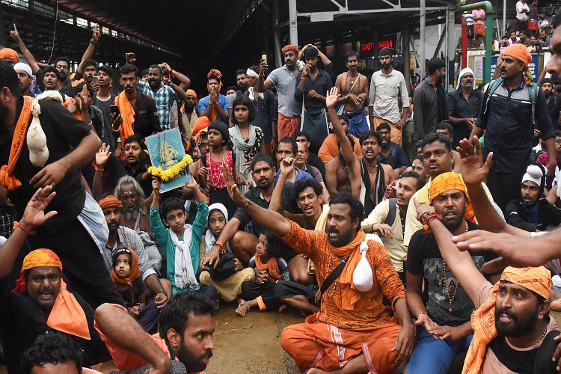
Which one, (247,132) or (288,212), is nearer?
(288,212)

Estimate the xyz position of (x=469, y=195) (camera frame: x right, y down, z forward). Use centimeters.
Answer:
(107, 5, 318)

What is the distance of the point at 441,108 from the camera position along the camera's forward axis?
818cm

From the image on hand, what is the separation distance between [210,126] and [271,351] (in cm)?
273

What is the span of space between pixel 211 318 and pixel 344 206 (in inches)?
62.0

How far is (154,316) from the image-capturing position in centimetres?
452

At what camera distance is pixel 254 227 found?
5.66 m

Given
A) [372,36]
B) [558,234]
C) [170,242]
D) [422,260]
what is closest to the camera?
[558,234]

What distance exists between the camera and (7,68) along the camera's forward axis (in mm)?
2914

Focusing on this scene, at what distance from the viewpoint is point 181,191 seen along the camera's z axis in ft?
19.9

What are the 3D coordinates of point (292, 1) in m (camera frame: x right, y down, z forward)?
(0.23, -3.47, 10.51)

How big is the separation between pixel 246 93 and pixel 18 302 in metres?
6.34

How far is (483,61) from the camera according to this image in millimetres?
11227

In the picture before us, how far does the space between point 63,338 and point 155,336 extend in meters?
0.44

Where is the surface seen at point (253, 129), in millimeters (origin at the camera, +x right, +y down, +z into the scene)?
(-329, -689, 6773)

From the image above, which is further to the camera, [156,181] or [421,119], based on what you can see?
[421,119]

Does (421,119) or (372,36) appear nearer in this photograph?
(421,119)

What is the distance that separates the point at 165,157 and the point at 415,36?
13.9m

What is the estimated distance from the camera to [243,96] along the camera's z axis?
6.79m

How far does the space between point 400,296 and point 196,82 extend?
69.7 ft

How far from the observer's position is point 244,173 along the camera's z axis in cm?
642

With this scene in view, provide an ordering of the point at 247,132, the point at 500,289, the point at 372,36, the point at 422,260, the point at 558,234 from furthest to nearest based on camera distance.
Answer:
the point at 372,36 → the point at 247,132 → the point at 422,260 → the point at 500,289 → the point at 558,234

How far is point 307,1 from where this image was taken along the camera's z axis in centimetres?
1264
